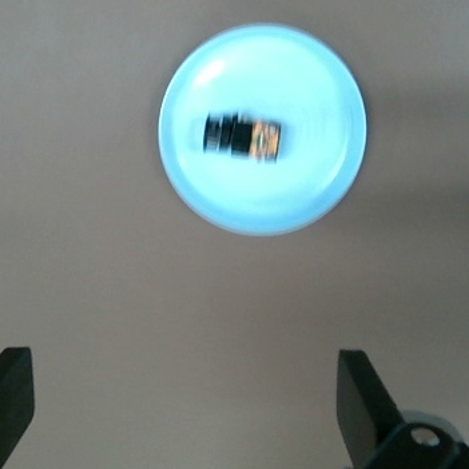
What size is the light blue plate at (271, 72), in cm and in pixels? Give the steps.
True size ~ 19.0 cm
Opposite edges: (262, 24), (262, 234)
Size in pixels = 234 - 24 = 210 px
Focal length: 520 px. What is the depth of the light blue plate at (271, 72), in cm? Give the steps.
Distance from the camera = focal length * true size / size in pixels = 520 * 19.0 / 210 = 47.0 cm
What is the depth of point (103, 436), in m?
0.567
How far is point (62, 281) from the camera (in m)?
0.532
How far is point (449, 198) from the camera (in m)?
0.480
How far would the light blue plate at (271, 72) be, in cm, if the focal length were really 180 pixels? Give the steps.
Distance from the camera = focal length * true size / size in pixels = 180 * 19.0 / 210 = 16.3 cm
